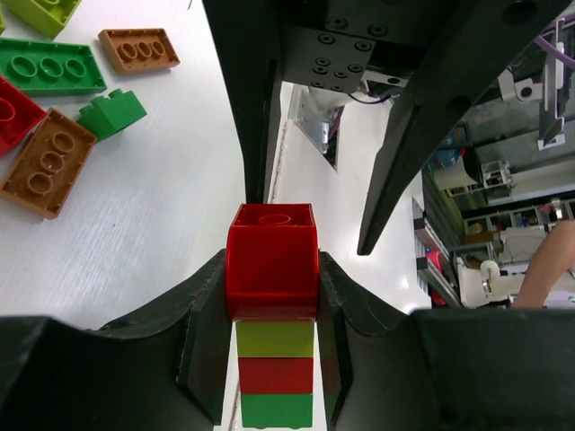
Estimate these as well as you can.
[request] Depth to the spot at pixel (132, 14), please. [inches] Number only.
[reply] 11.8
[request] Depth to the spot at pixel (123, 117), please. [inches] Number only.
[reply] 9.4
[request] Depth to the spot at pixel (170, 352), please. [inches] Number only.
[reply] 2.7
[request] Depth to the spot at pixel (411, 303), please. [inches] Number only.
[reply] 28.6
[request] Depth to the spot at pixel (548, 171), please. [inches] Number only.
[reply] 178.8
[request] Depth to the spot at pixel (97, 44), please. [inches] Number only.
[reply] 10.5
